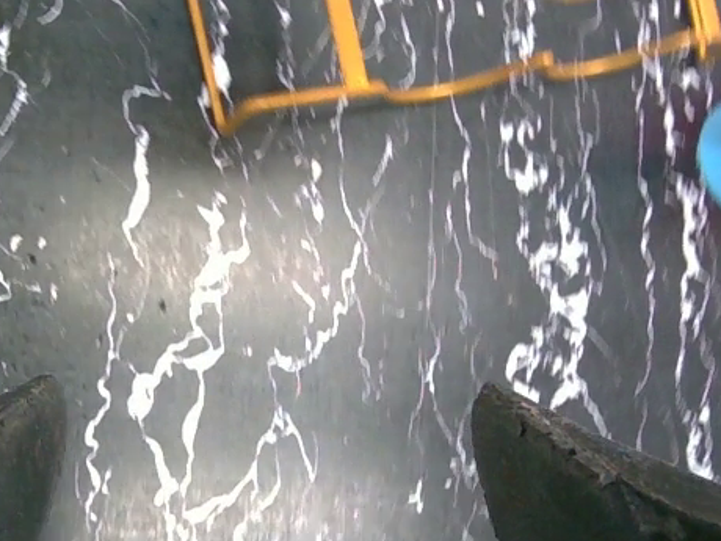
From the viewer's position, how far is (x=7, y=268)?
0.959 ft

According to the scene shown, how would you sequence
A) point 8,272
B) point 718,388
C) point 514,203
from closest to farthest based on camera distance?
point 8,272
point 514,203
point 718,388

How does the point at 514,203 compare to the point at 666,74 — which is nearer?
the point at 514,203

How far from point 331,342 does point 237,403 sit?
2.34 inches

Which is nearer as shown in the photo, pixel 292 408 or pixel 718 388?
pixel 292 408

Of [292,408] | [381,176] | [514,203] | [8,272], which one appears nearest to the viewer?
[8,272]

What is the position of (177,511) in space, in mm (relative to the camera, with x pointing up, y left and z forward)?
(-117, 88, 314)

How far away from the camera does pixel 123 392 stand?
0.309 meters

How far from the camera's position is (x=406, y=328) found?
376mm

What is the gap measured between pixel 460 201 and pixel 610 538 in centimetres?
31.8

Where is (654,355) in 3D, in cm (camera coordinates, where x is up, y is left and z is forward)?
(-5.4, -18.4, 44.9)

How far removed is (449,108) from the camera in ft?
1.316

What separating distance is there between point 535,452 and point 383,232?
0.266 metres

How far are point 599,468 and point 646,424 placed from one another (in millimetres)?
380

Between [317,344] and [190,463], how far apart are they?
89 millimetres

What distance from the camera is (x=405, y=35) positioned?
0.394 metres

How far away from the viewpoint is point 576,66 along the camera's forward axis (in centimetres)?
44.3

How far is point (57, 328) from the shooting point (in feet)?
0.981

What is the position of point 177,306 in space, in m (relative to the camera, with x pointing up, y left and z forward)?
(-0.018, 0.090, 0.324)

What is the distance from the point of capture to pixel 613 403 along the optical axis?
1.418 ft

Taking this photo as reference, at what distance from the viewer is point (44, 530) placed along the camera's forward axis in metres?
0.288

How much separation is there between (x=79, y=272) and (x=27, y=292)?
25 millimetres

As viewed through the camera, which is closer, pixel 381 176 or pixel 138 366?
pixel 138 366
